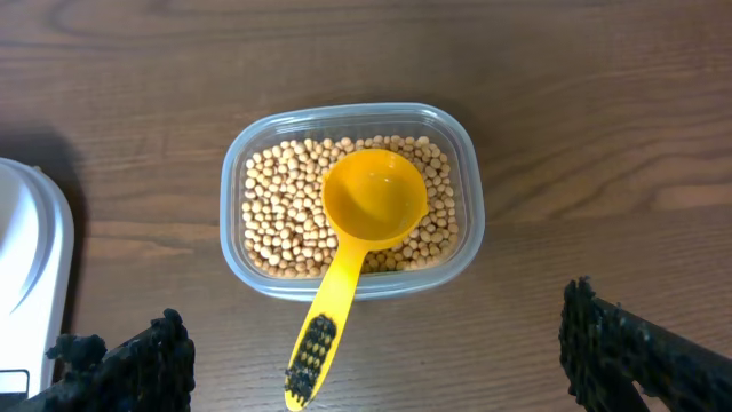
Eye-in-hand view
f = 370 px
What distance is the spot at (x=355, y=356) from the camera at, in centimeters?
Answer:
It's 27.2cm away.
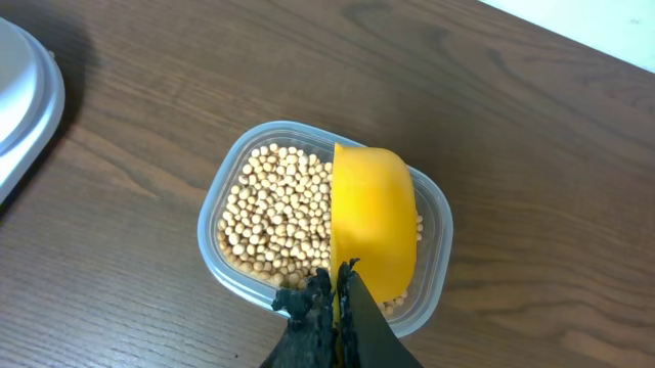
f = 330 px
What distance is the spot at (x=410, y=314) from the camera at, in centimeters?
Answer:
It's 20.8cm away.
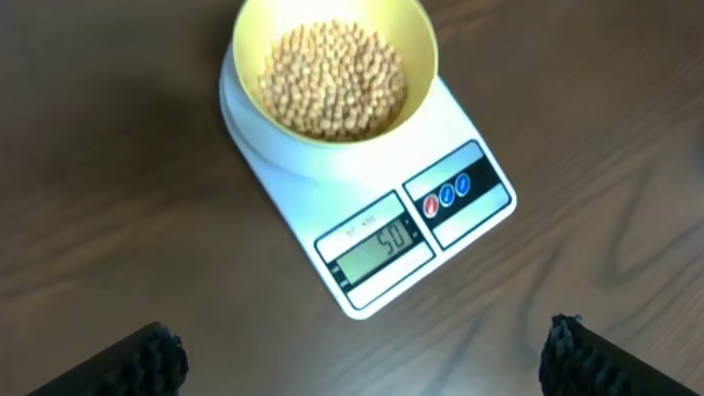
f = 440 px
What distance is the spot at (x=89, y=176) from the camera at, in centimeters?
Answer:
It's 30.4cm away.
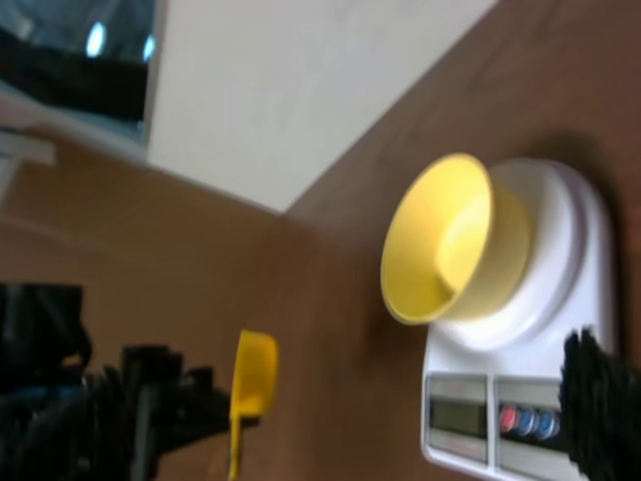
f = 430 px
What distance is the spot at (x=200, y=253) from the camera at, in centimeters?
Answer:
It's 102.1cm away.
